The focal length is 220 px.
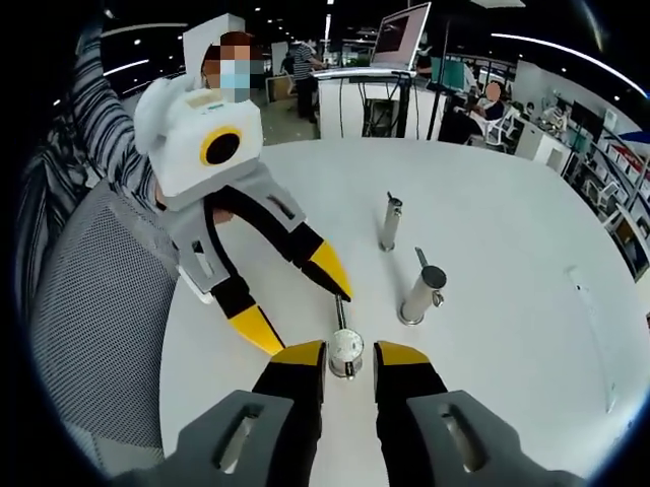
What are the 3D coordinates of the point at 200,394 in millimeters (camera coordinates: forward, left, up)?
(128, 122, -129)

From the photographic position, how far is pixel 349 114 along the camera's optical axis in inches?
67.47

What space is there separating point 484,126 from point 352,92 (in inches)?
56.62

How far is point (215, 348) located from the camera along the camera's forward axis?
160 millimetres

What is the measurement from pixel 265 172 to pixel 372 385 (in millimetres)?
187

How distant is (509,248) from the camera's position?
237 mm

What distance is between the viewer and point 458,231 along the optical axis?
0.256m

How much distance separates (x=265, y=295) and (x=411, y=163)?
0.352 metres

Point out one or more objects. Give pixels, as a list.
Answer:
- mesh chair (91, 303)

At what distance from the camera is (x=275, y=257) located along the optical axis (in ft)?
0.759

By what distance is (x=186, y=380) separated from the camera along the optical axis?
13.4 centimetres

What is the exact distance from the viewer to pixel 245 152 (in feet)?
0.384

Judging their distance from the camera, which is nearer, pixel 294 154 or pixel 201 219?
pixel 201 219

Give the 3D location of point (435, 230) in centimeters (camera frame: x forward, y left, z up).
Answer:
(25.7, -12.5, 2.3)

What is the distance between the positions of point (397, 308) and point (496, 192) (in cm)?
33.9

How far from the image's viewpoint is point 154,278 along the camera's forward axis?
195 millimetres

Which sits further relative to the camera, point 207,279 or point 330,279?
point 330,279

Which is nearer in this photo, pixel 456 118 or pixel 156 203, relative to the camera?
pixel 156 203
